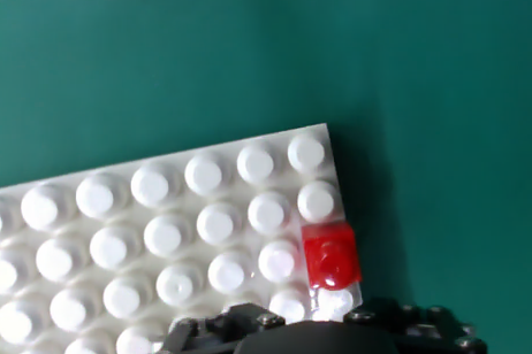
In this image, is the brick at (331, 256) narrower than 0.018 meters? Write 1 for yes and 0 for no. 0
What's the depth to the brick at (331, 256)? Its depth is about 30.7 centimeters.
